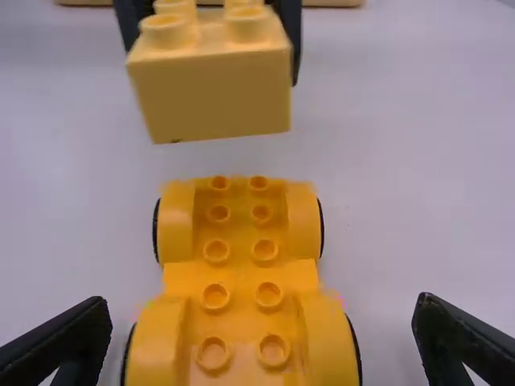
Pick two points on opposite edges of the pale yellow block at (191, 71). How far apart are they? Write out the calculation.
Real size ≈ 3.4 cm
Opposite edges: (128, 71), (292, 71)
Size in the image = 292 - 128 = 164 px
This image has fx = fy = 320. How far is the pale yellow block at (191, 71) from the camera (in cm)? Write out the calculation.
Distance = focal length · real size / size in the image = 320 · 3.4 / 164 = 6.6 cm
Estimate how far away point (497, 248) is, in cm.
14.3
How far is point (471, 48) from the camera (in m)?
0.316
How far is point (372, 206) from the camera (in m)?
0.159
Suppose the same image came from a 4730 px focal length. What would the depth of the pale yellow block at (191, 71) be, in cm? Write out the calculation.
Distance = focal length · real size / size in the image = 4730 · 3.4 / 164 = 98.1 cm
